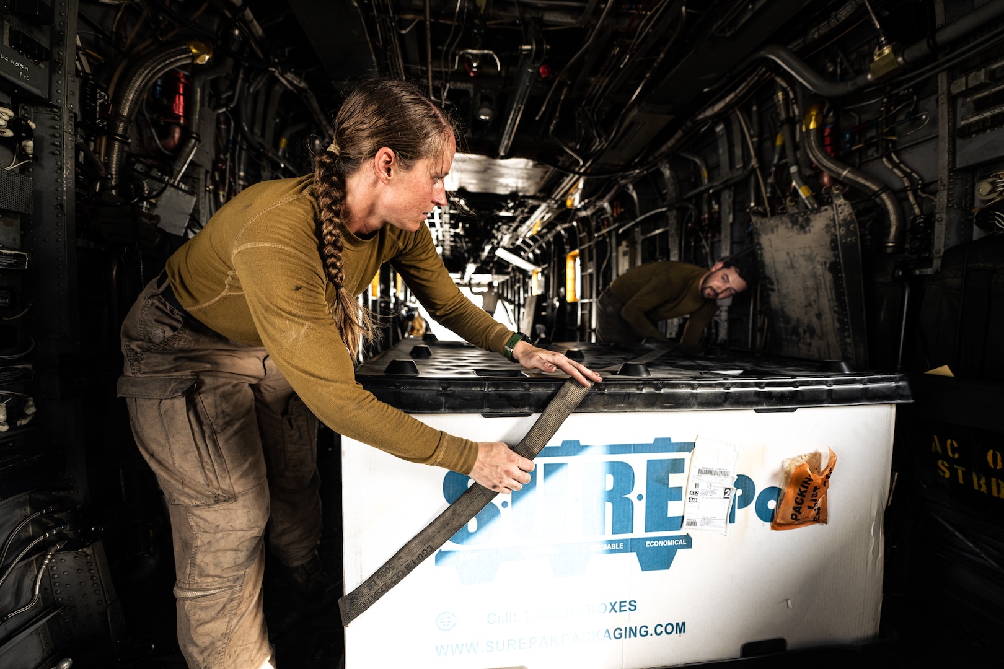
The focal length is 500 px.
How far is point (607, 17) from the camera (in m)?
2.227
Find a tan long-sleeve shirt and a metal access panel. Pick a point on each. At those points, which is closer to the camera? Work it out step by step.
Tan long-sleeve shirt: at (296, 318), depth ≈ 79.2 cm
Metal access panel: at (814, 284), depth ≈ 191.5 cm
Depths: 79.2 < 191.5
Closer to the camera: tan long-sleeve shirt
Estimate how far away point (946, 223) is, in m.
1.642
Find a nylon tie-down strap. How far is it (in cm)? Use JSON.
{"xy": [468, 500], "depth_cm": 96.6}
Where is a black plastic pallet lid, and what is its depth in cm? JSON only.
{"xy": [618, 389], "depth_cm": 102.5}
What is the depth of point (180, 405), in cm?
104.8
